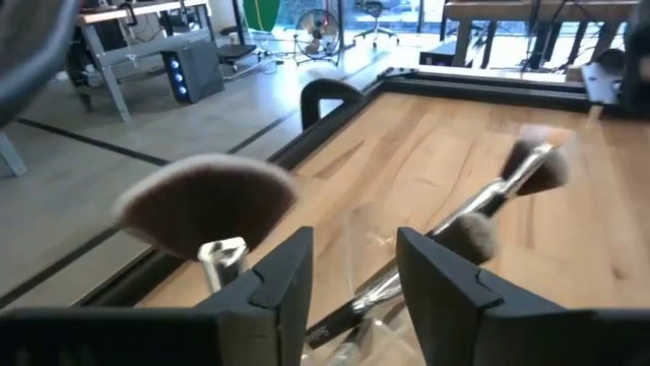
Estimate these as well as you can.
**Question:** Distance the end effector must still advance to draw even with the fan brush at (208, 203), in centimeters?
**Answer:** 3.1 cm

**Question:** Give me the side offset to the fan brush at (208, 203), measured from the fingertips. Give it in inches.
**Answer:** 2.4 in left

